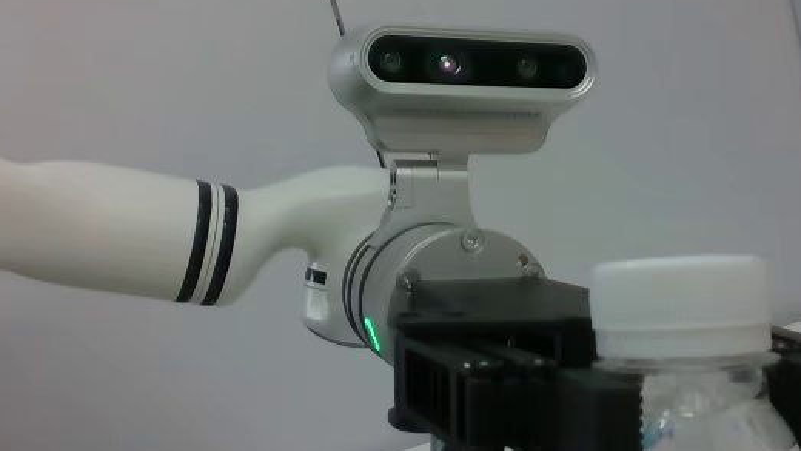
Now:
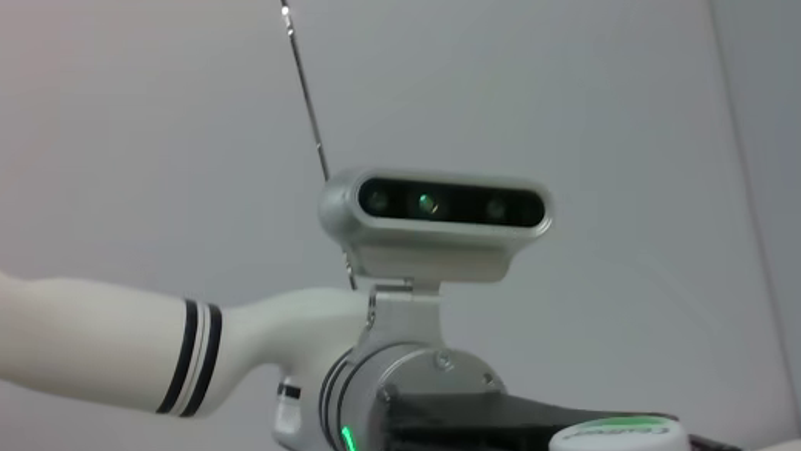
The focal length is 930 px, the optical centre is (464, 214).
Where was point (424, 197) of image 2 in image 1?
[445, 58]
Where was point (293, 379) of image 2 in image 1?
[320, 263]
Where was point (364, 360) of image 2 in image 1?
[385, 244]
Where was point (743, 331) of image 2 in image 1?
[796, 196]
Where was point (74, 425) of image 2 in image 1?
[109, 313]
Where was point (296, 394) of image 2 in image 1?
[322, 280]
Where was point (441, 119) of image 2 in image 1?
out of view
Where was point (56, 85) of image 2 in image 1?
out of view
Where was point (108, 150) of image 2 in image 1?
[117, 28]
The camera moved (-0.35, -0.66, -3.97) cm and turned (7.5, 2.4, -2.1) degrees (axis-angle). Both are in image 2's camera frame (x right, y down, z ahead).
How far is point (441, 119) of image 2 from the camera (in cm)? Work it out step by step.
In image 1: out of view, so can't triangulate
Depth ≈ 81.6 cm
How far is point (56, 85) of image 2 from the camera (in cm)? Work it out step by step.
In image 1: out of view, so can't triangulate
Depth ≈ 74.5 cm
